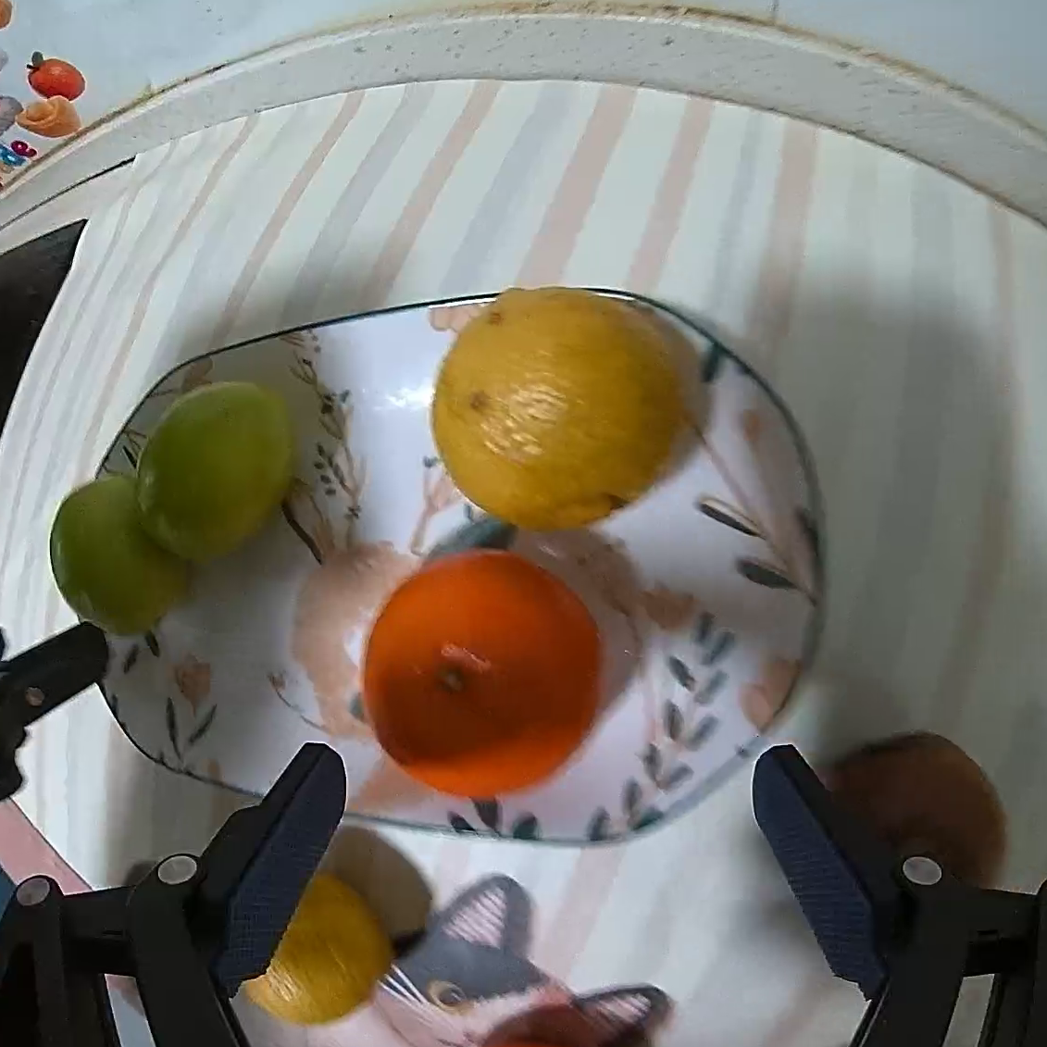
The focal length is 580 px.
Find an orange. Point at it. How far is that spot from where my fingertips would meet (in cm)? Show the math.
Where the fingertips would meet: at (551, 754), depth ≈ 12.9 cm
Orange: at (481, 654), depth ≈ 12.2 cm
Ahead = object depth - fingertip depth = 12.2 - 12.9 = -0.7 cm
Right of the fingertips ≈ -1.5 cm
Down from the fingertips ≈ -2.4 cm
Total distance = √(ahead² + right² + down²) = √((-0.7)² + (-1.5)² + (-2.4)²) = 2.9 cm
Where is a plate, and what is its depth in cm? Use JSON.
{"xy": [702, 582], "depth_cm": 15.6}
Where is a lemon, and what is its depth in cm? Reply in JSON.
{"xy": [558, 407], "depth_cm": 10.9}
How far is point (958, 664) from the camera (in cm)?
14.9
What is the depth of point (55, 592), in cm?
22.6
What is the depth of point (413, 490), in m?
0.178
